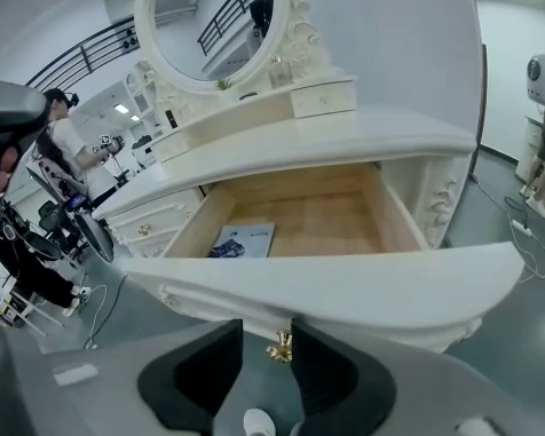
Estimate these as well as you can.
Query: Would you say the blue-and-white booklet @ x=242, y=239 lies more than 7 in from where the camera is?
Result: yes
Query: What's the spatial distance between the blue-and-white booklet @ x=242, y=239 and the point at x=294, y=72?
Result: 19.9 in
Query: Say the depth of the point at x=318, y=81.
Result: 15.1 in
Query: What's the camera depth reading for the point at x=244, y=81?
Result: 19.5 in
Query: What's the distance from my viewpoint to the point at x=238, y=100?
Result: 19.1 in
